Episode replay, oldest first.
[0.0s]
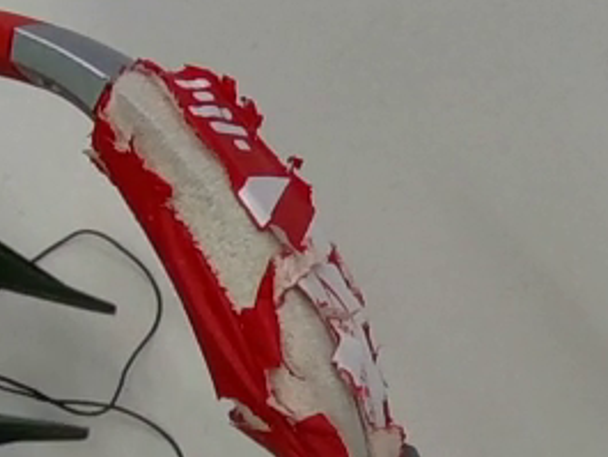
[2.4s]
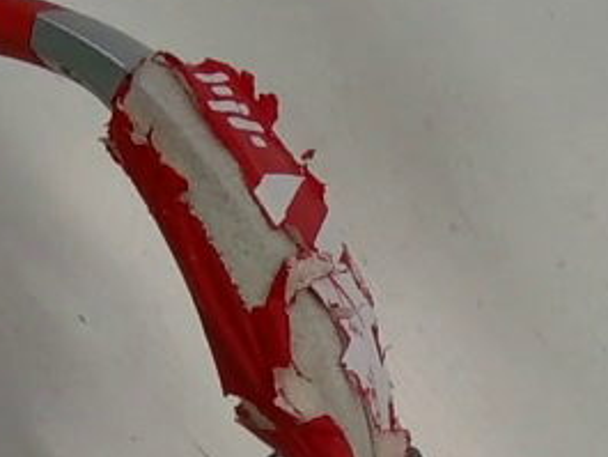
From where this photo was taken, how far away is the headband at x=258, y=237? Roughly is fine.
about 116mm
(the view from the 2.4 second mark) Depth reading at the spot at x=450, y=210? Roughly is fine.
about 352mm
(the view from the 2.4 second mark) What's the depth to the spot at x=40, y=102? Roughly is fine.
about 328mm
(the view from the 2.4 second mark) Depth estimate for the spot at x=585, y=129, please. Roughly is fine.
about 365mm
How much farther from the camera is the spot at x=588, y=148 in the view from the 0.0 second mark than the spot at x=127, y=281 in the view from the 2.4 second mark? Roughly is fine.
271mm
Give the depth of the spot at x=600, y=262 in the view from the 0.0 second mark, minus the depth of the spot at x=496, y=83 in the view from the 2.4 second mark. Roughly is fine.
199mm
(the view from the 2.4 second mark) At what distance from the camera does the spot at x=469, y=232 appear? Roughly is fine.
about 353mm
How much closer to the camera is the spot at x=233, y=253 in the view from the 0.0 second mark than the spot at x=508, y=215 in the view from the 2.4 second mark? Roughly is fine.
243mm
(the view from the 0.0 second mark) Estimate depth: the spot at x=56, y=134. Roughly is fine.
about 711mm
